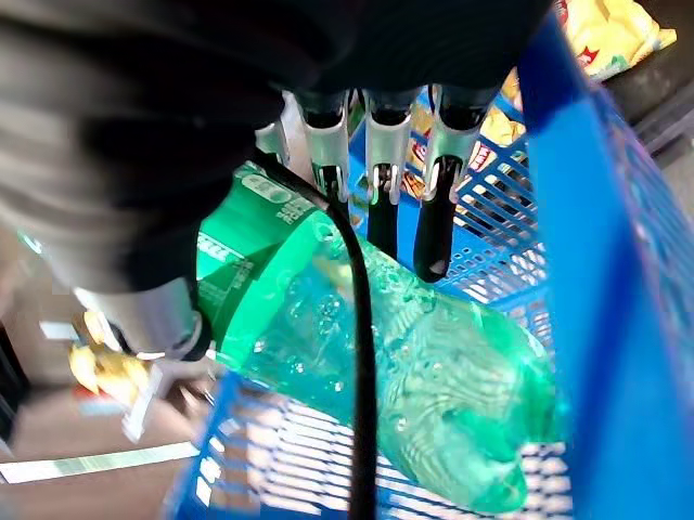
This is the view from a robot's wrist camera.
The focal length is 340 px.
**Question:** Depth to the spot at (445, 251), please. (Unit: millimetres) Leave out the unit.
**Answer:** 161

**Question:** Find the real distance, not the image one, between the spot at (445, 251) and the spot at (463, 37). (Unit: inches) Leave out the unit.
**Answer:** 4.1

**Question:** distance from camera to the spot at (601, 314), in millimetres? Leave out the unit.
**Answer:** 72

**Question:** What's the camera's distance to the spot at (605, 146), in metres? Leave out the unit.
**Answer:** 0.079

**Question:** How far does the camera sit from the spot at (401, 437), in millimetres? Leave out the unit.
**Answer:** 109

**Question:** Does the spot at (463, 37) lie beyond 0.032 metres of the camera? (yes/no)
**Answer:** Yes

